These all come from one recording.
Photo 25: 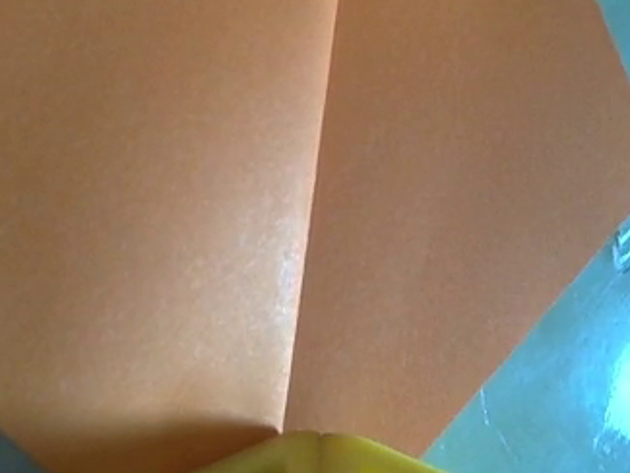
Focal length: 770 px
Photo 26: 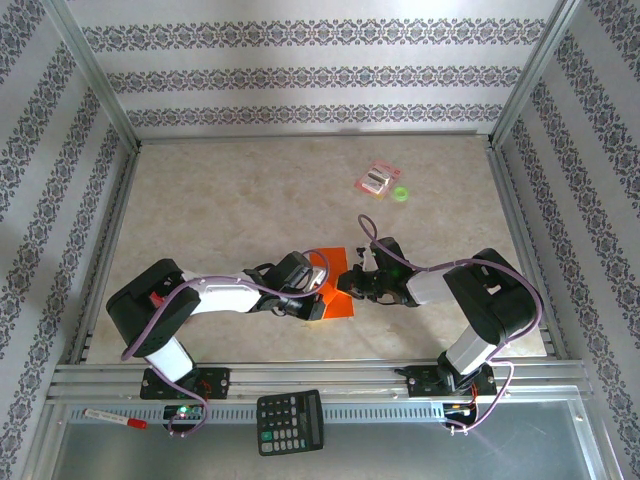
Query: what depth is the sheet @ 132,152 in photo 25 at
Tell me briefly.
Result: Somewhere near 7.4 cm.
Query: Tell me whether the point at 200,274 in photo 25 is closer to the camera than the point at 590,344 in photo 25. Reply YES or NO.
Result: YES
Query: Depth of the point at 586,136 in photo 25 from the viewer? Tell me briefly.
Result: Estimated at 11.8 cm.
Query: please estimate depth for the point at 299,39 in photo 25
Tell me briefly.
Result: Its depth is about 8.4 cm.
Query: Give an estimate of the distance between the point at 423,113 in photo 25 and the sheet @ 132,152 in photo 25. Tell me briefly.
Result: My estimate is 4.1 cm.
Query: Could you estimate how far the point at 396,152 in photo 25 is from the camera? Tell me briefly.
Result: Its depth is about 9.7 cm.
